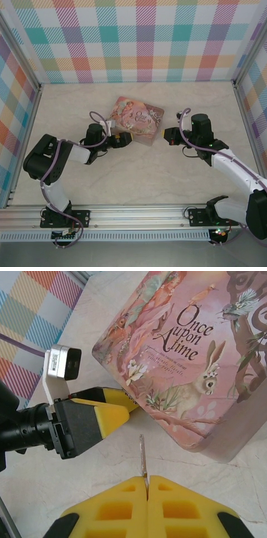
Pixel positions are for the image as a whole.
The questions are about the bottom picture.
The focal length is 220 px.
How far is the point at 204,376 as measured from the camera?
191mm

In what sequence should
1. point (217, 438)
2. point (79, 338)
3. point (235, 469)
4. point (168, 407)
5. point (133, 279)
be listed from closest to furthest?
point (217, 438) → point (168, 407) → point (235, 469) → point (133, 279) → point (79, 338)

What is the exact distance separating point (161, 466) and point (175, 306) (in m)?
0.198

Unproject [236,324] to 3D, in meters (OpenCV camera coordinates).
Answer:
(0.087, -0.067, 0.182)

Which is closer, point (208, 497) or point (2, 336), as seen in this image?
point (208, 497)

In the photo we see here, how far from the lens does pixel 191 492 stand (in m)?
0.075

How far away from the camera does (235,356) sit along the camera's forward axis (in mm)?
174

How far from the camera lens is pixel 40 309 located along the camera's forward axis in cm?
72.8

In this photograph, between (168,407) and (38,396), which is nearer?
(168,407)

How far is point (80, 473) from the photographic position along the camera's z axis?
39.7 cm

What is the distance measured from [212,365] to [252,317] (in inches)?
1.94

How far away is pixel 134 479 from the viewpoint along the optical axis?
3.40 inches

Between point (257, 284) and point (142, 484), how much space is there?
0.653 feet

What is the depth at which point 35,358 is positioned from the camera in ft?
2.434

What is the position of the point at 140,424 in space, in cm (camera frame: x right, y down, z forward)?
(1.1, 3.1, 34.3)

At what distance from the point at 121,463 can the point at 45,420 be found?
0.129m

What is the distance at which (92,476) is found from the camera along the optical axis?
14.65 inches

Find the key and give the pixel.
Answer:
(143,458)
